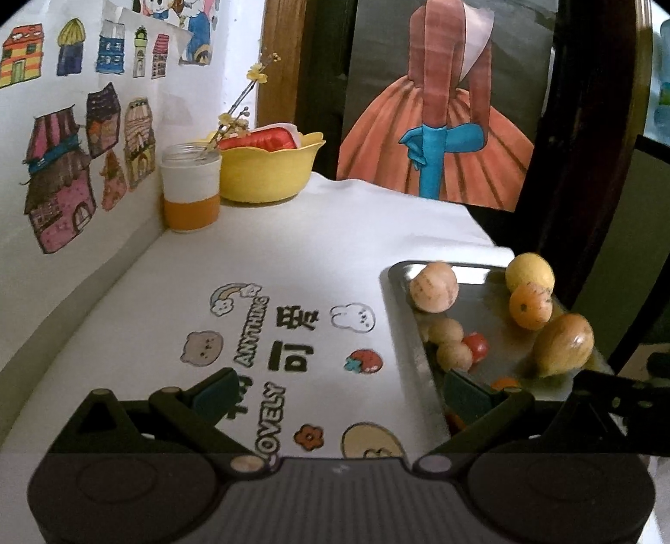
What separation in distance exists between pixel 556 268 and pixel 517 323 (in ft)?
2.585

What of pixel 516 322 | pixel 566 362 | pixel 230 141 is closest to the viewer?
pixel 566 362

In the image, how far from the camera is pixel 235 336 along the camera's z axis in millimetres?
248

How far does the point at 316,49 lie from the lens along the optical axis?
0.678 m

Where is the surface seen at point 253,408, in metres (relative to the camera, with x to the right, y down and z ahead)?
(-0.054, 0.089, 0.192)

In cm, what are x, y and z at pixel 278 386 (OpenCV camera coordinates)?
(-4.0, 8.0, 21.1)

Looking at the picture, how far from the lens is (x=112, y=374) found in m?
0.192

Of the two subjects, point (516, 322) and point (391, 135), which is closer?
point (516, 322)

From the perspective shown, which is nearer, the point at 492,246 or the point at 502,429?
the point at 502,429

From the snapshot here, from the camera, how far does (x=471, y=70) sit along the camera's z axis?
70.2 cm

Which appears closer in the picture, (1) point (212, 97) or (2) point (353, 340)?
(2) point (353, 340)

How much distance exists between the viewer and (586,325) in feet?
0.703

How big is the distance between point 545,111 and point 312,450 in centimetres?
107.8

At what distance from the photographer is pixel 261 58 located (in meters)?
0.511

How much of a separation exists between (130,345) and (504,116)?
3.314ft

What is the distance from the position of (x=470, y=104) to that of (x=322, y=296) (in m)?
0.778

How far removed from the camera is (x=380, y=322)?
28.2 cm

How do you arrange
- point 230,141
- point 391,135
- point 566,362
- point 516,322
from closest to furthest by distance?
point 566,362 < point 516,322 < point 230,141 < point 391,135

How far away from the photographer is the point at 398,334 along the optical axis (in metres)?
0.271

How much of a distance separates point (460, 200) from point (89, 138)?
941mm

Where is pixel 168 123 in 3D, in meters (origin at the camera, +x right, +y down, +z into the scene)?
(-0.228, -0.208, 0.364)

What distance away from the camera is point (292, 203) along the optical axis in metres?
0.509

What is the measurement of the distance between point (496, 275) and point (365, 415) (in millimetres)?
256
